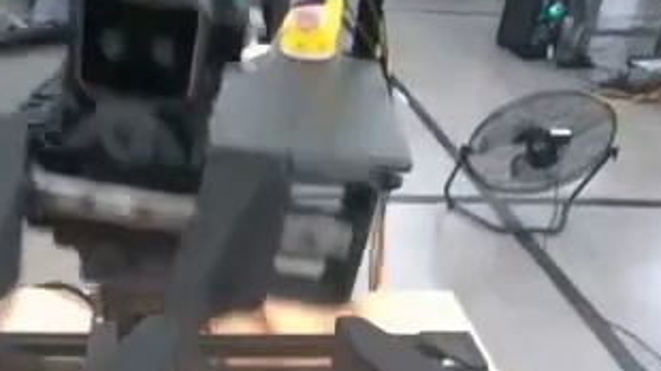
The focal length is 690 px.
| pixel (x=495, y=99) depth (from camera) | 4.45 metres. |
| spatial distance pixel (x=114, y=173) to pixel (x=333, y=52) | 1.17 metres. |
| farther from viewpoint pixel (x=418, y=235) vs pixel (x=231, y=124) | Pixel (x=418, y=235). |
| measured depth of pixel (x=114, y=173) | 0.24 metres. |
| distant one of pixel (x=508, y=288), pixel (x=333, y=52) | Pixel (x=508, y=288). |
